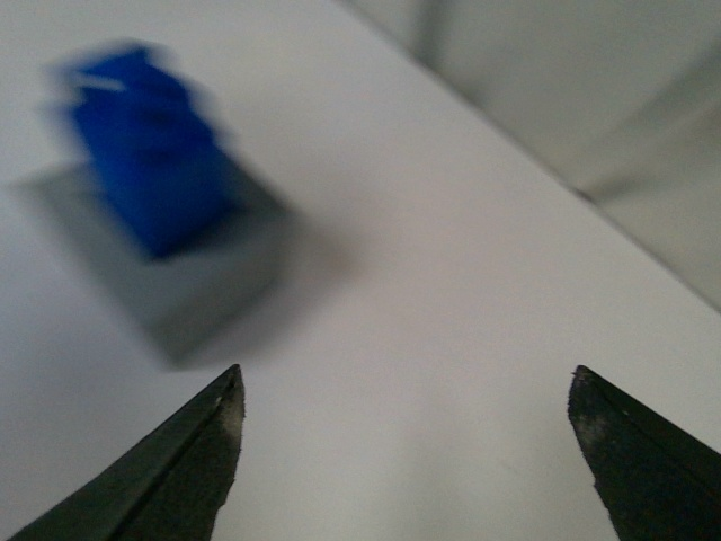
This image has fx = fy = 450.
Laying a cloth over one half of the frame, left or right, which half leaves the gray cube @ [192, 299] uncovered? Right.
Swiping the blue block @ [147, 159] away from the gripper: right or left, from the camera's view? Left.
